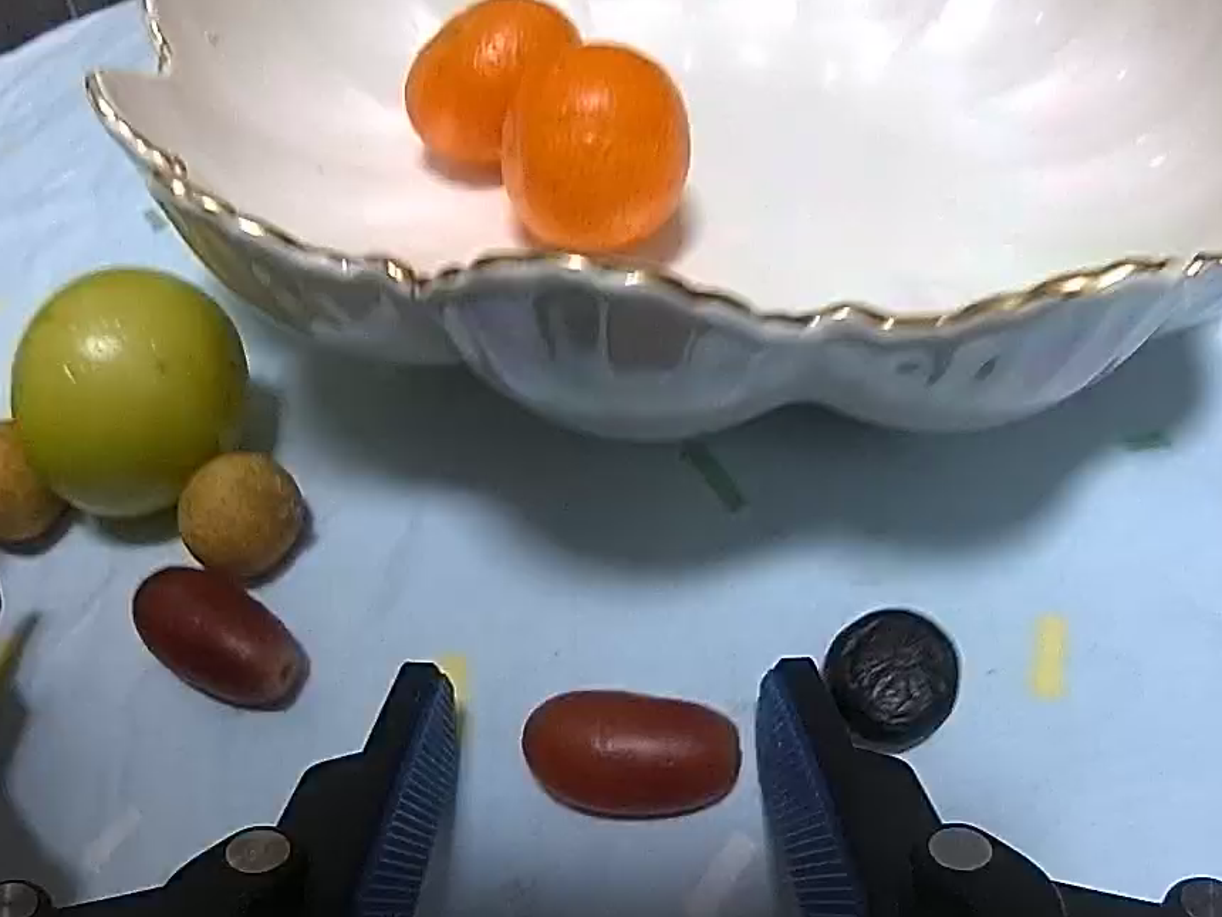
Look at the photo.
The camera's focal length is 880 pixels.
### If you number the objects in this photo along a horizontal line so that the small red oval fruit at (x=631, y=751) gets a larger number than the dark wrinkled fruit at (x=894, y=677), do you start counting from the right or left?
Right

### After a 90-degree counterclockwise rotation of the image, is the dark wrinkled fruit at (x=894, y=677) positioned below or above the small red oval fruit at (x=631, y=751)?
Above

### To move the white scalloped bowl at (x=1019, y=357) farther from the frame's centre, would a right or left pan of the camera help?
Left

